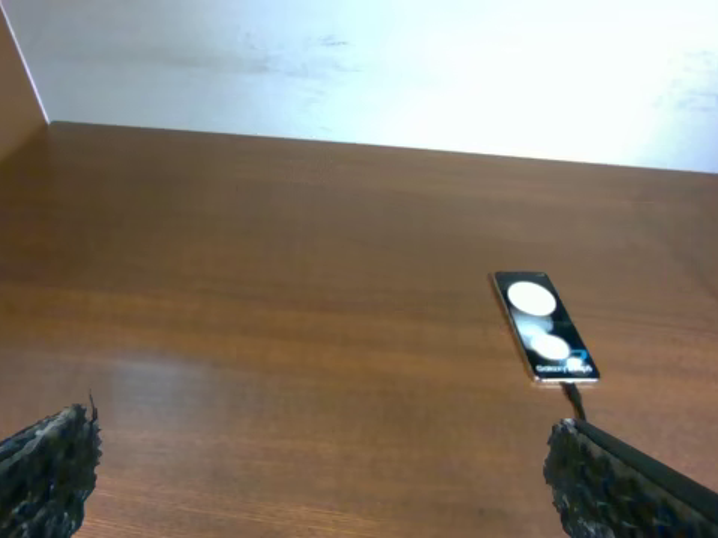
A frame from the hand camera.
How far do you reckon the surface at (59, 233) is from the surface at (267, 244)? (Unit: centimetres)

approx. 27.1 centimetres

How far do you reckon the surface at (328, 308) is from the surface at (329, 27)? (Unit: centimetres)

approx. 45.4 centimetres

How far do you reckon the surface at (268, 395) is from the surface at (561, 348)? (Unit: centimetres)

approx. 31.9 centimetres

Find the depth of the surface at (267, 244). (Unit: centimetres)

approx. 63.4 centimetres

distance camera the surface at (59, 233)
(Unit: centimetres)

approx. 61.0 centimetres

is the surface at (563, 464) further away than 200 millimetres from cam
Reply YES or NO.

NO

